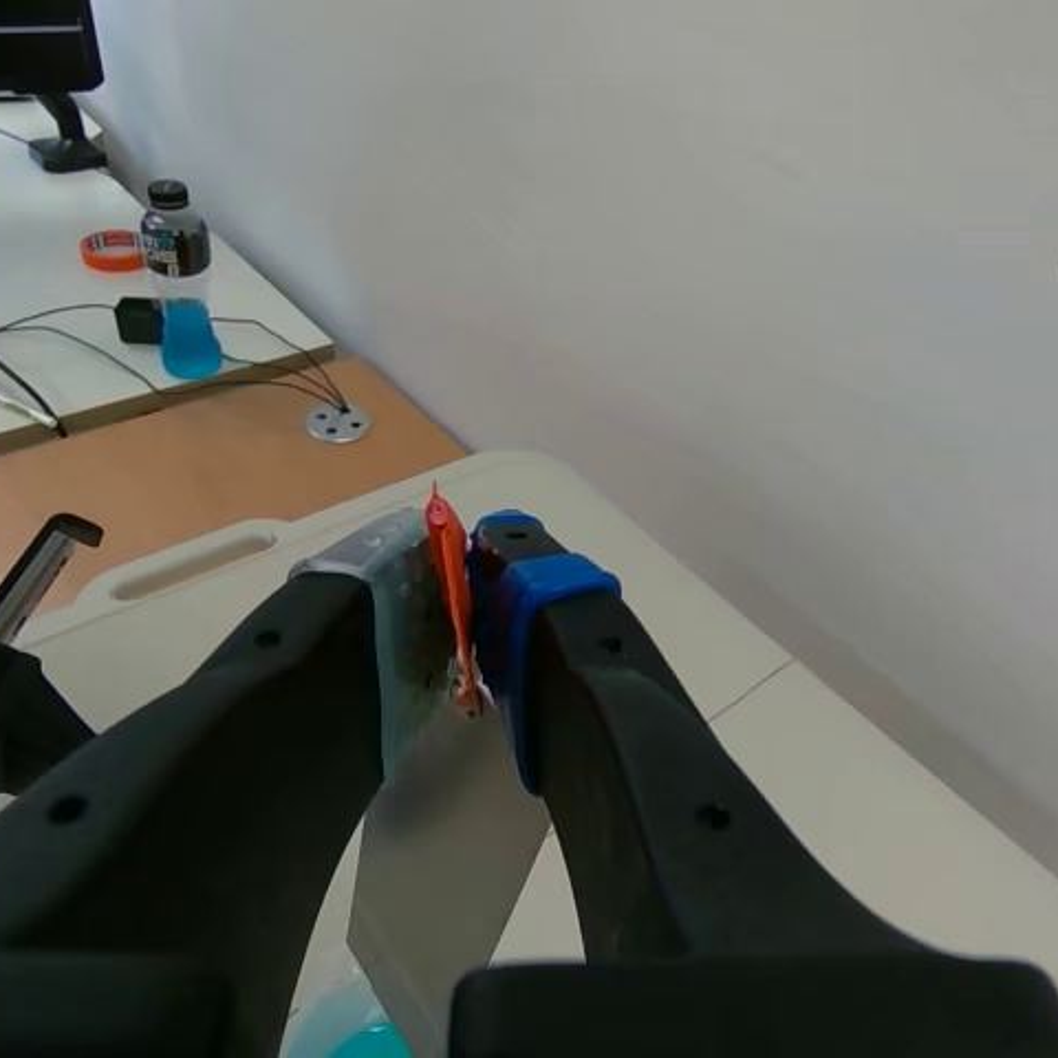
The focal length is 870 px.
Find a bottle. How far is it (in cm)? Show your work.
Position in the image: (177, 311)
Opposite edges: (168, 179), (190, 378)
Apparent size = sqrt((190 - 168)**2 + (378 - 179)**2) = 200 px
Physical size ~ 22.5 cm
Distance = focal length * physical size / apparent size = 870 * 22.5 / 200 = 97.9 cm
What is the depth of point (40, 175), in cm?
133.4
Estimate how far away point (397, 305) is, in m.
1.000
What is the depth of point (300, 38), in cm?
95.3
